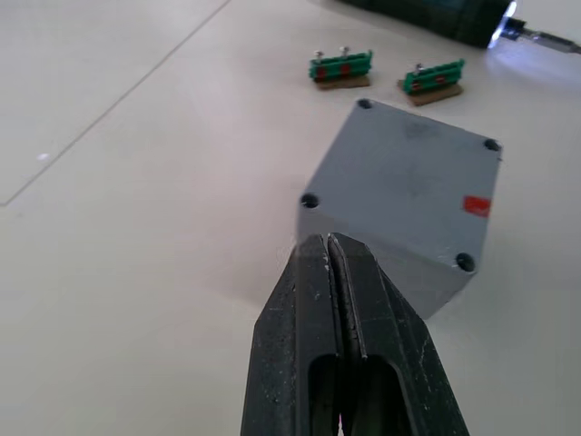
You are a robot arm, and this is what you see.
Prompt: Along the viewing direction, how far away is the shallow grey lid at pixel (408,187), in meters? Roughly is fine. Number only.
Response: 0.14

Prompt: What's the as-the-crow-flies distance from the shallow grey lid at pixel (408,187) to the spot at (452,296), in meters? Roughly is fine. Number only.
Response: 0.04

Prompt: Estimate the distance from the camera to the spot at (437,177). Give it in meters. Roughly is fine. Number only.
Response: 0.14

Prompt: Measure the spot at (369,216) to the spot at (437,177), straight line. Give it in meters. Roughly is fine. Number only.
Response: 0.04

